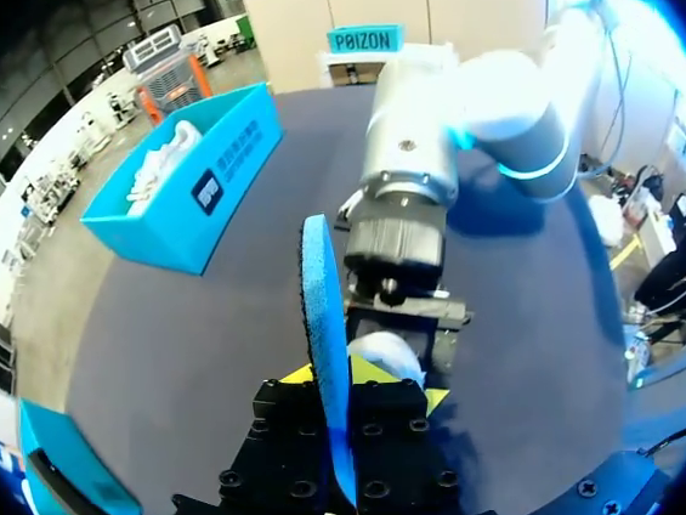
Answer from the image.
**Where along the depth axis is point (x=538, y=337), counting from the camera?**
22.4 centimeters

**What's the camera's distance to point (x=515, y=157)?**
18.7 centimeters

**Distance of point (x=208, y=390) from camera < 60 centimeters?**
yes

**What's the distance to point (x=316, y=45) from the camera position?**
161.8 centimeters

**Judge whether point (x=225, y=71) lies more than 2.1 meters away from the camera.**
yes

